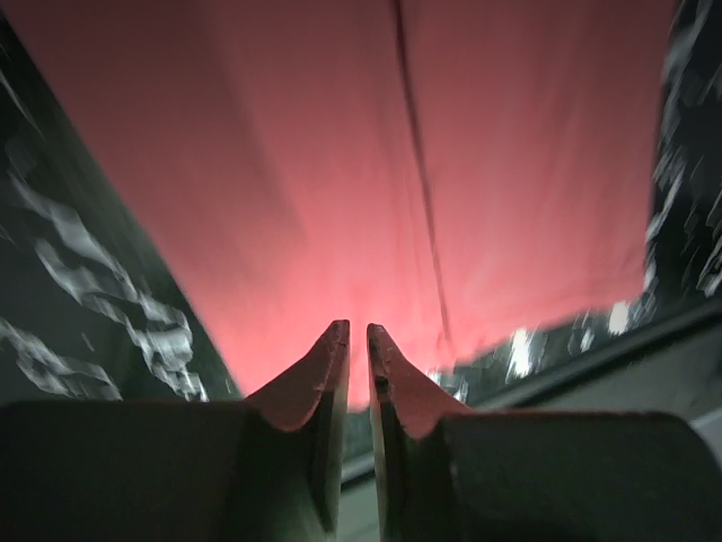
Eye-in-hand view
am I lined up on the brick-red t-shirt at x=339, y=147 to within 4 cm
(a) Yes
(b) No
a
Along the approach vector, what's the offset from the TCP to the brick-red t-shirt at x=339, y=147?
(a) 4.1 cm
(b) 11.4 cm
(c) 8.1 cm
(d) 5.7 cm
c
